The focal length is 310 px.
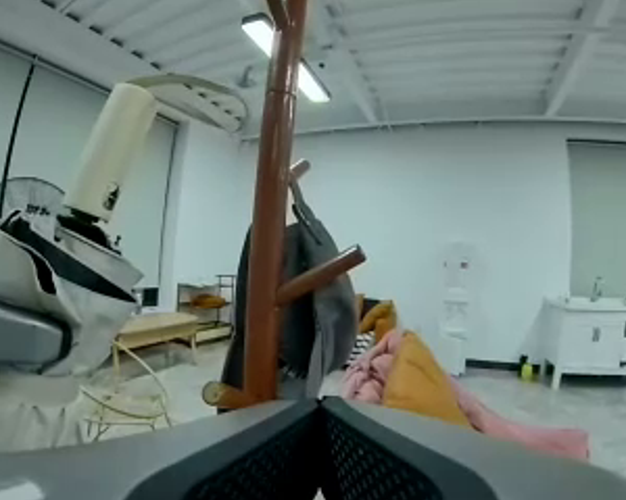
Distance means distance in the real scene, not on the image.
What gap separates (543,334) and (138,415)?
3335mm

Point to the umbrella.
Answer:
[65, 278]

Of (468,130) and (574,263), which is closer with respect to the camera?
(574,263)

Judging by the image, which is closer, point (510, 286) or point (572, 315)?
point (572, 315)

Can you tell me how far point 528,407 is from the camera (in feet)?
6.37

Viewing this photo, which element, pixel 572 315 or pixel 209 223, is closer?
pixel 572 315

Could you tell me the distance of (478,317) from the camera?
290.2 cm

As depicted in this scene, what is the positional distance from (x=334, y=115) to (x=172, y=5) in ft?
7.03

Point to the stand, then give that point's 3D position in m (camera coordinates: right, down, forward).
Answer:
[268, 144], at (-0.044, -0.101, 0.293)

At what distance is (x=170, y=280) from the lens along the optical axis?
136.16 inches

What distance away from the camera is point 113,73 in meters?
2.44

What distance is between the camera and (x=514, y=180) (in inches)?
112.06

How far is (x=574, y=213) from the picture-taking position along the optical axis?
2.60m

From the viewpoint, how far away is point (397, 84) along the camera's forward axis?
2.84 meters

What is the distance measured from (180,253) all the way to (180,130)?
4.817 feet

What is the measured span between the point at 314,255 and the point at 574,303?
311.7cm

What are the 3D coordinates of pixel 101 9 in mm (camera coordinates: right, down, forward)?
(-1694, -1890, 1859)

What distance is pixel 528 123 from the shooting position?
2.80 metres

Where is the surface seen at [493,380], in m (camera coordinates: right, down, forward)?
(1.649, 1.209, 2.528)
